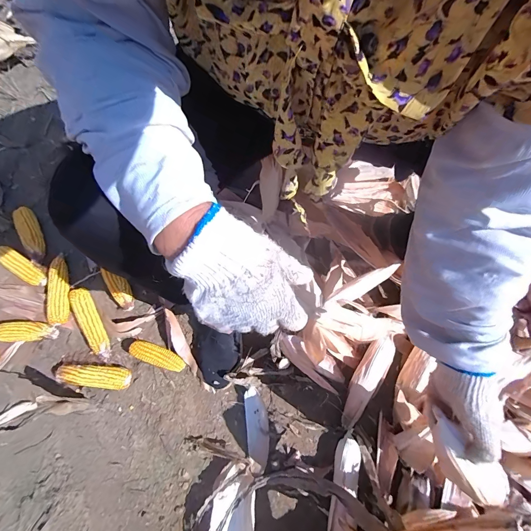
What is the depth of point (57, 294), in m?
0.727
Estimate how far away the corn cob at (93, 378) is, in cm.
68.9
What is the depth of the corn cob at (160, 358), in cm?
69.6
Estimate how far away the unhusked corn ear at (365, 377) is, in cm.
67.3
